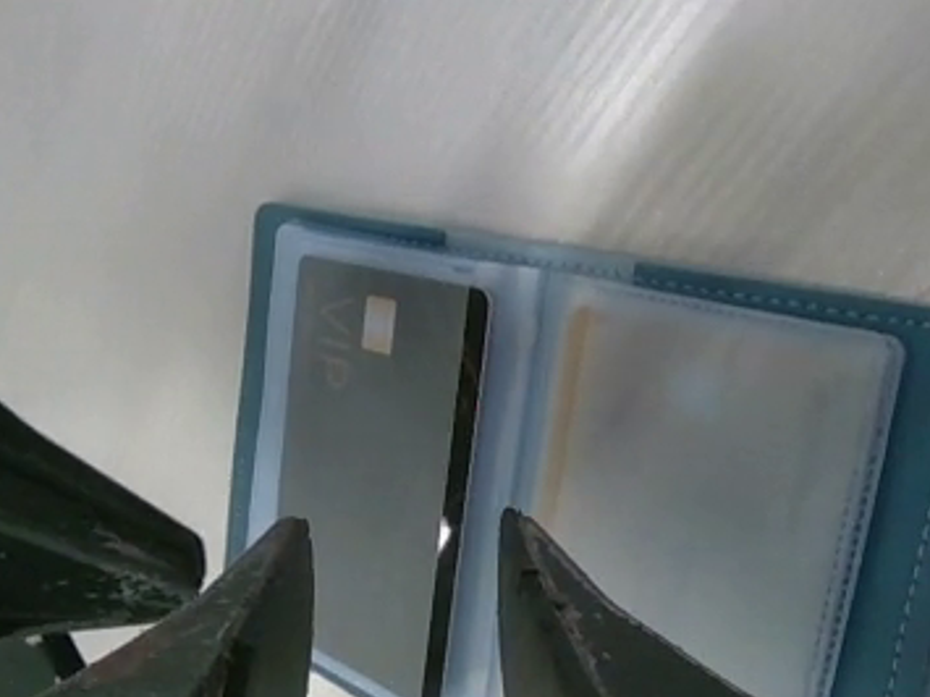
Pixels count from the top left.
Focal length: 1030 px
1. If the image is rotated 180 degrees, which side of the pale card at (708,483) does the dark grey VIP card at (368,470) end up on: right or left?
Right.
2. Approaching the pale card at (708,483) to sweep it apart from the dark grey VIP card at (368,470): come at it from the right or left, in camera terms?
Left.
